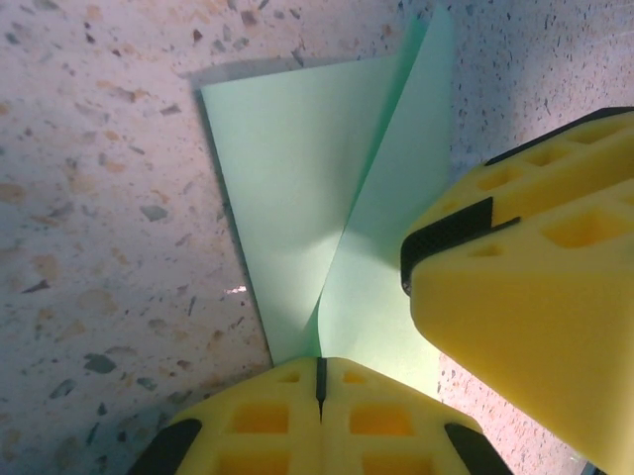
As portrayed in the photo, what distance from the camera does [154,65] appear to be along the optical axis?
0.06 metres

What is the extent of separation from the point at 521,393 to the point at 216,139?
69mm

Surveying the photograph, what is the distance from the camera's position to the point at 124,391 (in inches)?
2.62

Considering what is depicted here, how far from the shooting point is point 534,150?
96 millimetres

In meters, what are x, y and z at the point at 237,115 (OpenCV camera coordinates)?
(-0.015, -0.023, 0.074)

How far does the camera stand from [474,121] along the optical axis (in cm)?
13.1

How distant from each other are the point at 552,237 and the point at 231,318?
0.200 feet

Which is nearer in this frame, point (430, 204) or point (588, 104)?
point (430, 204)

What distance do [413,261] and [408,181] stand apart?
1.27 inches

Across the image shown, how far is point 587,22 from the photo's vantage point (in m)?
0.19

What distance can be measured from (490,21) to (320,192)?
0.09 m

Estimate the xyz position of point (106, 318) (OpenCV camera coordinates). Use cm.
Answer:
(-3.5, 1.3, 6.3)

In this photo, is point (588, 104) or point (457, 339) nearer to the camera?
point (457, 339)

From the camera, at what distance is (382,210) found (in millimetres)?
105

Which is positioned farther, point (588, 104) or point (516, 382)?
point (588, 104)

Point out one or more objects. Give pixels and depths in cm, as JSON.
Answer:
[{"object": "tabletop", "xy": [100, 148], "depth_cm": 5.9}, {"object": "paper", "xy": [298, 189], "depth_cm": 8.6}]

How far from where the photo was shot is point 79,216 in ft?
0.19

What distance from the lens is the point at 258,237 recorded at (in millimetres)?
80
